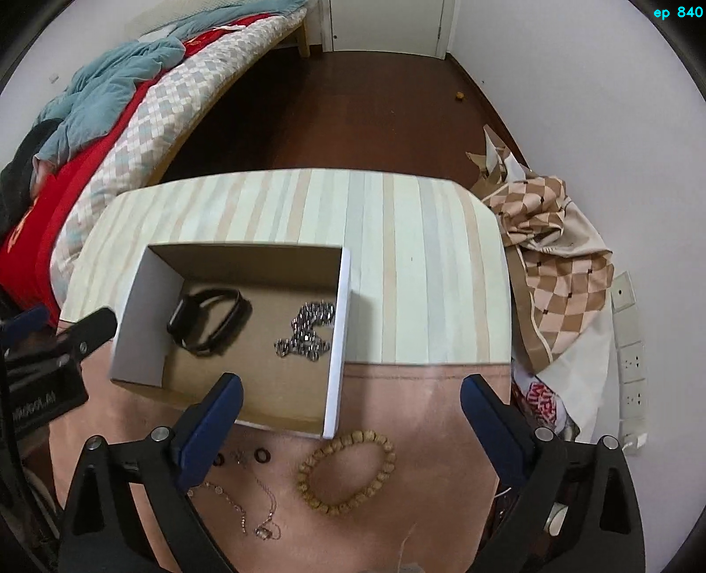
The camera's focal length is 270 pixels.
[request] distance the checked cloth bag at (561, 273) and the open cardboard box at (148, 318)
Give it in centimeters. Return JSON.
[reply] {"result_cm": 75.5}
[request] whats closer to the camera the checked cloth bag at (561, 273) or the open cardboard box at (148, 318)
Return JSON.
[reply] {"result": "open cardboard box"}
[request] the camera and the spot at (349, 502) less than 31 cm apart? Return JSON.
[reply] {"result": true}
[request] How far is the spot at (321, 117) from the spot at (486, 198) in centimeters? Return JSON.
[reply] {"result_cm": 87.8}
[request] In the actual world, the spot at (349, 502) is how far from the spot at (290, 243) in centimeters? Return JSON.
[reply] {"result_cm": 20.7}
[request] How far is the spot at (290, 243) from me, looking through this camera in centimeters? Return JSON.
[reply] {"result_cm": 18.1}
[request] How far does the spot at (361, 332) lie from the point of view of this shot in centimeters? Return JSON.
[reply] {"result_cm": 23.1}
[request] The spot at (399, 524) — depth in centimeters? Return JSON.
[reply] {"result_cm": 16.9}
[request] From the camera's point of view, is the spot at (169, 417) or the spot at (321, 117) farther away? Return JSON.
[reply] {"result": "spot at (321, 117)"}
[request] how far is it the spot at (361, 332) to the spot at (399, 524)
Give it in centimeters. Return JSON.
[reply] {"result_cm": 17.7}
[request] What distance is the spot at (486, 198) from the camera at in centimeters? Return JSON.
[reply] {"result_cm": 58.7}
